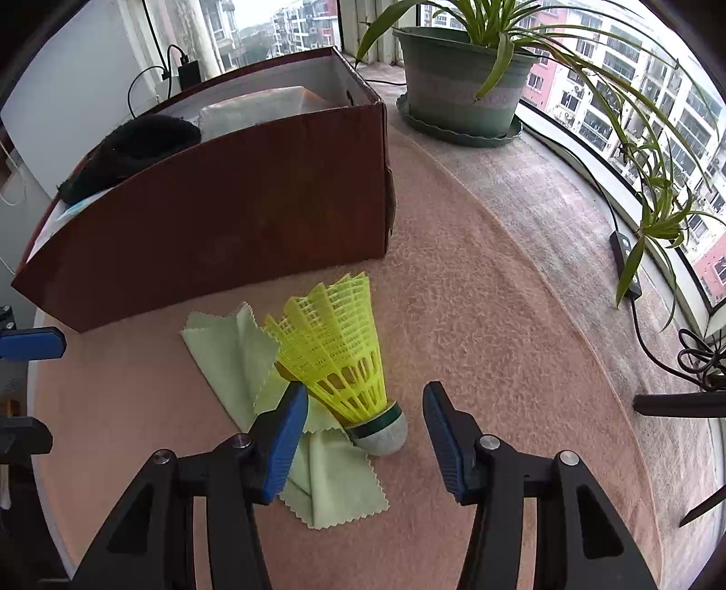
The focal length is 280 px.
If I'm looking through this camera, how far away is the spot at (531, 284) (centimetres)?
about 16.4 cm

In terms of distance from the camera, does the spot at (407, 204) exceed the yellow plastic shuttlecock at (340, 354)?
yes

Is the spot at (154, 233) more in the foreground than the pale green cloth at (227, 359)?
yes

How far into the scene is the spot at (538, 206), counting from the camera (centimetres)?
about 19.9 cm

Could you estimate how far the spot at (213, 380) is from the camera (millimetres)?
about 144 mm

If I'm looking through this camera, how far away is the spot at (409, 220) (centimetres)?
about 19.0 cm

